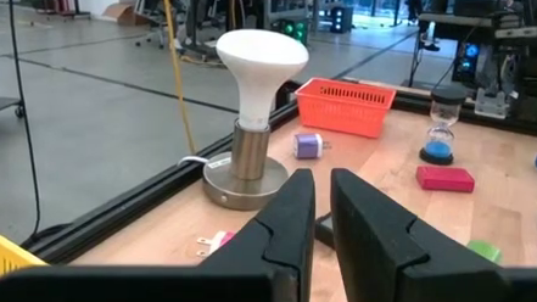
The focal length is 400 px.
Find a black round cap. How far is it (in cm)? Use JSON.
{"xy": [448, 95], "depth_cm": 52.4}
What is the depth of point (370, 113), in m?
0.612
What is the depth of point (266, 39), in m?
0.402
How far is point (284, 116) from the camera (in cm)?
66.2
